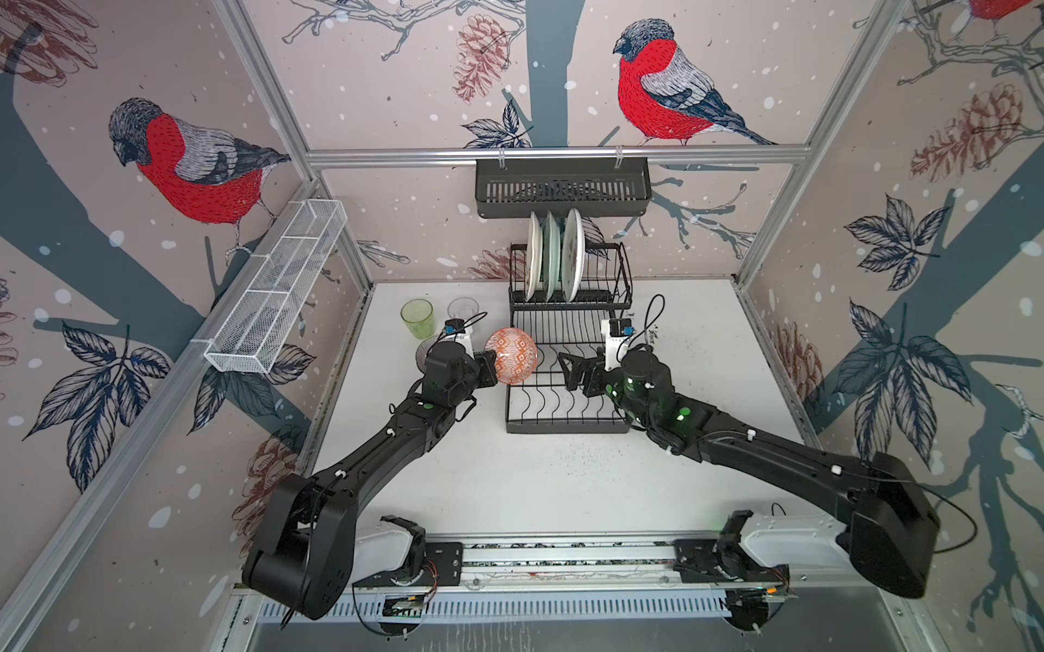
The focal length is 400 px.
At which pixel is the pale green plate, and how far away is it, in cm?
(551, 243), 77.9 cm
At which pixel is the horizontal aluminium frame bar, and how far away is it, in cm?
(315, 156), 94.4 cm
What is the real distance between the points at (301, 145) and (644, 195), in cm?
80.6
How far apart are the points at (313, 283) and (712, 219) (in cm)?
102.4
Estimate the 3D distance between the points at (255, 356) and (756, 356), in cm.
113.4
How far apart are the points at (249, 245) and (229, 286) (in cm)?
11.6
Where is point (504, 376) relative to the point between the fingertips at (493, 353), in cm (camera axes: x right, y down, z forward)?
2.6, 4.6, -2.8
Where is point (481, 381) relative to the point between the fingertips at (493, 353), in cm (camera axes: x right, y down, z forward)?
-1.4, 4.4, -9.4
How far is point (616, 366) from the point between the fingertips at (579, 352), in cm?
10.6
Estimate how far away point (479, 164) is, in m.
0.93
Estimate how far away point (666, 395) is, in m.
0.59
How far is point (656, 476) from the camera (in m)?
0.85
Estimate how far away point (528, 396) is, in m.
0.95
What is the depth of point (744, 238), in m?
1.17
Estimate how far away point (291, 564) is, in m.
0.42
